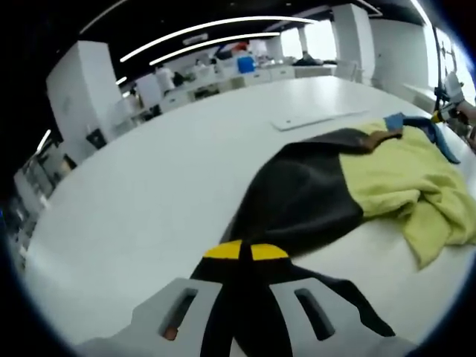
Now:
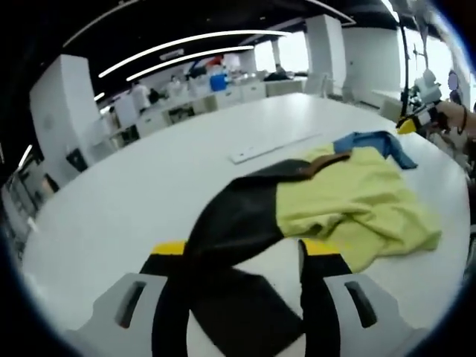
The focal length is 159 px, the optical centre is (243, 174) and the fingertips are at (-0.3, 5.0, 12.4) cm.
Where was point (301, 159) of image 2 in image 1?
[360, 130]
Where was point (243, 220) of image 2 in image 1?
[315, 191]
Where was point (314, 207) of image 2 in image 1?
[392, 182]
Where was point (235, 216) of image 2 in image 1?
[302, 187]
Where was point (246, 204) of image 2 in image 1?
[311, 173]
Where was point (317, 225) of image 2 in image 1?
[407, 202]
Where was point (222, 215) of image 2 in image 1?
[283, 185]
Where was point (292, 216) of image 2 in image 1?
[370, 191]
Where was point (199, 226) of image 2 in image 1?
[251, 197]
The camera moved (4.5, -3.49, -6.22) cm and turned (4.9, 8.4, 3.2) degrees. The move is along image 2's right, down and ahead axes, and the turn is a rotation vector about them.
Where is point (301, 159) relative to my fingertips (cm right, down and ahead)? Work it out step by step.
In image 1: (360, 130)
Lens distortion: too large to triangulate
Depth ≈ 29.0 cm
Right of the camera ≈ 11.1 cm
Down from the camera ≈ -2.9 cm
From the fingertips = (right, down, depth) - fingertips = (11.1, -2.9, 29.0) - (-0.3, 5.0, 12.4) = (11.4, -7.9, 16.6) cm
If I closed now, would that point be between the fingertips? no
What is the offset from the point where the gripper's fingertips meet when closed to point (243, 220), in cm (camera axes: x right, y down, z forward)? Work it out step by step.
In image 1: (315, 191)
Lens distortion: small
Without the rotation = (315, 191) rotated by (-4.9, -8.4, -3.2) degrees = (290, 200)
Parallax in x = 290 - 243 = 47 px
Pixels from centre = 290 - 243 = 47 px
Depth = (focal length * move right - pixels from centre * move ahead) / parallax = (159 * 4.5 - 47 * (-6.22)) / 47 = (715.5 - (-292.34)) / 47 = 1007.84 / 47 = 21.4 cm
Right of the camera ≈ 0.0 cm
Down from the camera ≈ 6.4 cm
From the fingertips = (right, down, depth) - fingertips = (0.0, 6.4, 21.4) - (-0.3, 5.0, 12.4) = (0.3, 1.4, 9.0) cm
If I closed now, would that point be between the fingertips? no
